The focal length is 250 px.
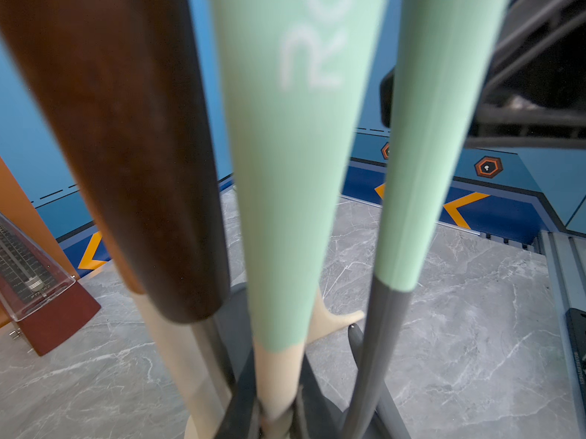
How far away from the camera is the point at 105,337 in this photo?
1.219 ft

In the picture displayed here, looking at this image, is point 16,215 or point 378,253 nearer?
point 378,253

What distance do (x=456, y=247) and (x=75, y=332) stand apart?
0.693 metres

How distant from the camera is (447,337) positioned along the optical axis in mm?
370

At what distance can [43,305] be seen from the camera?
33.9 cm

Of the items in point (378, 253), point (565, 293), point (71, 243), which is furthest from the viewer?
point (71, 243)

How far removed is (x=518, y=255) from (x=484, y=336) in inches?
8.64

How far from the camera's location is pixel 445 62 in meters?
0.042

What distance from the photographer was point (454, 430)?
286mm

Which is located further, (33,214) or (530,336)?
(33,214)

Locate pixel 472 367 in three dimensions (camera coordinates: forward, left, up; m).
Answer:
(0.338, -0.230, -0.179)

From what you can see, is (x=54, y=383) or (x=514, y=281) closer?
(x=54, y=383)

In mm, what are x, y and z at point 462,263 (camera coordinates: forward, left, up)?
(481, -311, -77)

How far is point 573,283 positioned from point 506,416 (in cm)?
28.8

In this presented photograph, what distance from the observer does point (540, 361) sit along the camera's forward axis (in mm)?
344

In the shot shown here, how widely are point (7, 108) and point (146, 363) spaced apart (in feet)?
1.354

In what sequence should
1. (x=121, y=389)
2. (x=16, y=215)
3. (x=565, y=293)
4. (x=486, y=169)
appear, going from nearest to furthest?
(x=121, y=389)
(x=16, y=215)
(x=565, y=293)
(x=486, y=169)

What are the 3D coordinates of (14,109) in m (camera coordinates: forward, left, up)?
(0.355, 0.426, 0.158)

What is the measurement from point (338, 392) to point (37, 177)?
56.4 centimetres

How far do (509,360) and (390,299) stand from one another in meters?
0.406

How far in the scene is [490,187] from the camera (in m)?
0.565

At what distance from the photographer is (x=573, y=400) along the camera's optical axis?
31.0 cm

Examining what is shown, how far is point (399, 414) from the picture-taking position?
0.296 meters
